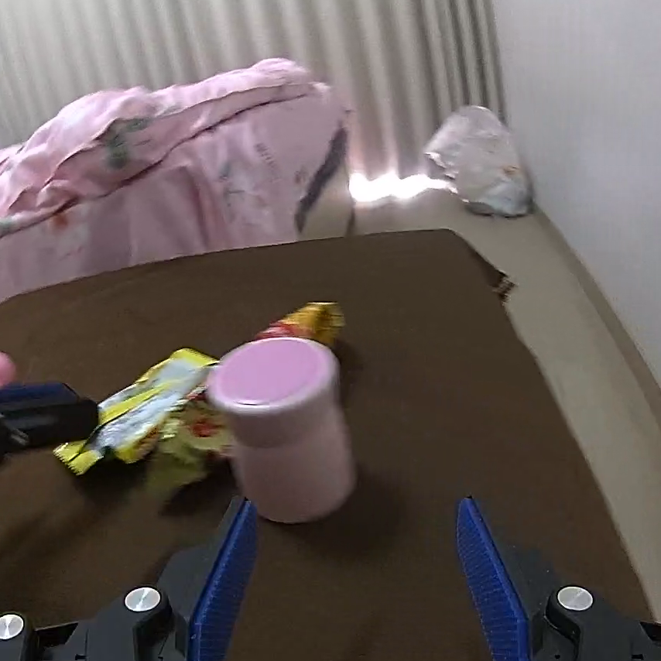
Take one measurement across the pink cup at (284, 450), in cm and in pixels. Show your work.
Physical span ≈ 8.1 cm
Endpoints: (266, 339), (296, 523)
Span in pixels = √((296 - 266)² + (523 - 339)²) = 186 px
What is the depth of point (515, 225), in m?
1.617
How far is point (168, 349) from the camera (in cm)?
33.6
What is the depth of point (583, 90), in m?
0.940
